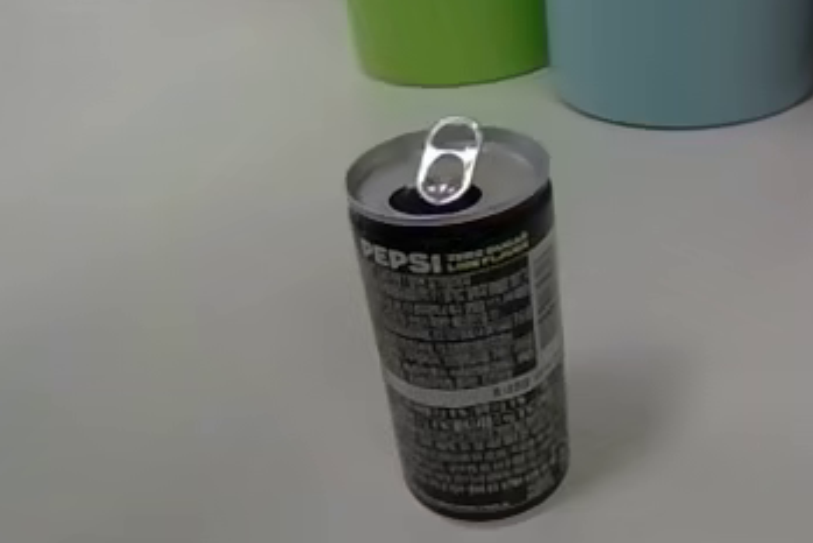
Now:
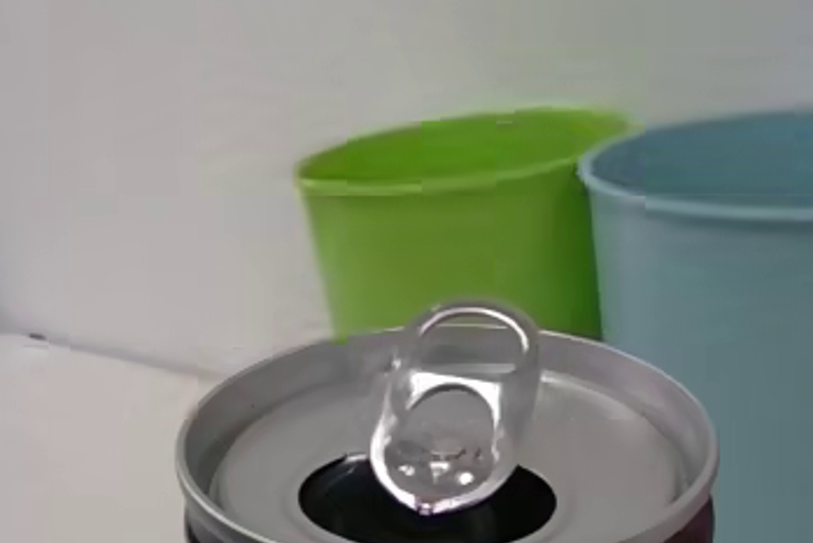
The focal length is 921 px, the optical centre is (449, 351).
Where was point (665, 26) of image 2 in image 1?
out of view
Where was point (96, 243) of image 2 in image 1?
out of view
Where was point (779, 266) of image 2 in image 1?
out of view
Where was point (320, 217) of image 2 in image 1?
out of view
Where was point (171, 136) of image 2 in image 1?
out of view
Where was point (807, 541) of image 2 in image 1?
out of view
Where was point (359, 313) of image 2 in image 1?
out of view
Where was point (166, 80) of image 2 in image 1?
out of view
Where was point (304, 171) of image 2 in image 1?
out of view
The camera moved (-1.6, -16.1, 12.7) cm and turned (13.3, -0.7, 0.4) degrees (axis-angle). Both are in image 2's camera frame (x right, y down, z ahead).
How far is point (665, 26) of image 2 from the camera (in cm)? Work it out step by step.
In image 1: out of view, so can't triangulate
Depth by eye ≈ 44.0 cm
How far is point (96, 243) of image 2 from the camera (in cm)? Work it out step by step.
In image 1: out of view, so can't triangulate
Depth by eye ≈ 78.9 cm
